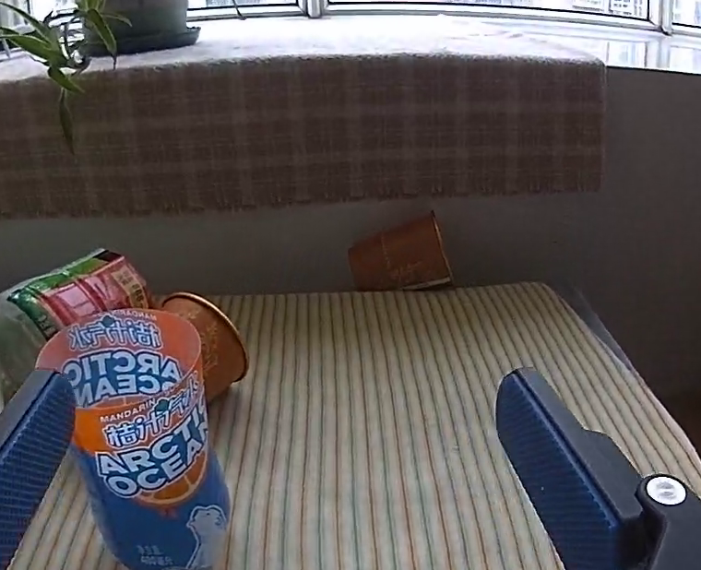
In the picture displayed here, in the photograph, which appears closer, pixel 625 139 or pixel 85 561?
pixel 85 561

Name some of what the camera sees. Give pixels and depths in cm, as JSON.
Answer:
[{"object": "striped tablecloth", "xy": [390, 527], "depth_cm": 28.1}]

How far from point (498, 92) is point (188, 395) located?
389 mm

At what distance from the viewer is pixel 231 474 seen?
0.310 m

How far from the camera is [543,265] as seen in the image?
21.98 inches

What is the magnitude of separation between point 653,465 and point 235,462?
253mm

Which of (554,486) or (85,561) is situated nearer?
(554,486)

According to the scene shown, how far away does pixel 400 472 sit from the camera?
315mm

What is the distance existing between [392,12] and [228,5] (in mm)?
356

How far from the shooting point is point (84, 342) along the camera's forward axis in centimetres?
20.7

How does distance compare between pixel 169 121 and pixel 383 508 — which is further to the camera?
pixel 169 121

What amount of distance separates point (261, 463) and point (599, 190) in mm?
409

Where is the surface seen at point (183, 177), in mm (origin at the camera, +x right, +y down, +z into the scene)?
(-145, -93, 474)

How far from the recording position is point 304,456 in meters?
0.326

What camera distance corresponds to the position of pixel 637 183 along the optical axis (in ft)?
1.733

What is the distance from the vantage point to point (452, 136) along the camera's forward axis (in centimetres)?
48.4

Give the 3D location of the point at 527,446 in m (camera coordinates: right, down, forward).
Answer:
(0.033, 0.030, 0.098)

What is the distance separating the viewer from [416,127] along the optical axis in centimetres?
47.7
